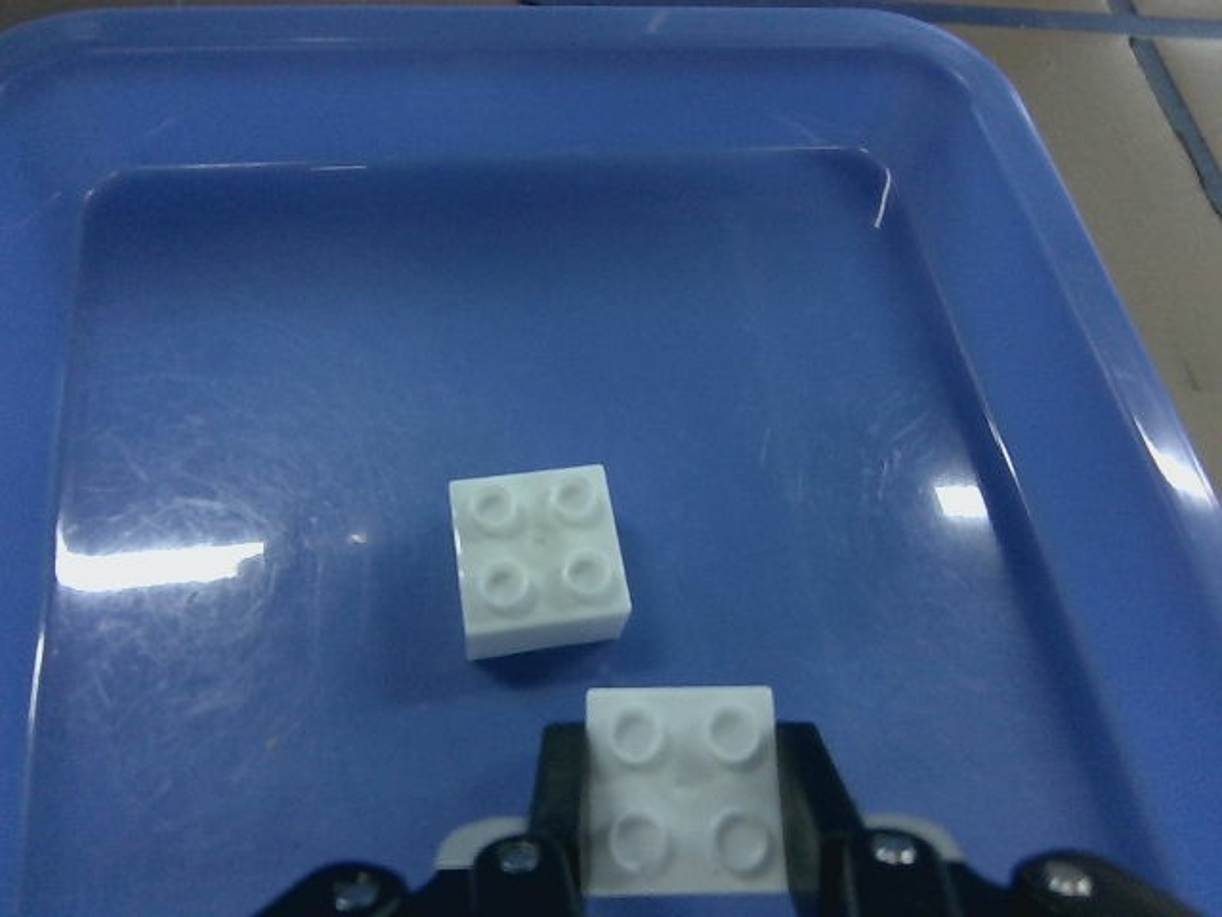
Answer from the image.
Question: Tell me how wide the white block at (541, 564) is. I need it in meters. Round it.
Answer: Something like 0.03 meters.

Question: What's the depth to the tray? I need it in meters. Round it.
Answer: 0.24 meters from the camera.

Question: If I drew a straight line from the white block at (541, 564) to the tray at (760, 262), how long would it be? I need it in meters. Round it.
Answer: approx 0.11 meters

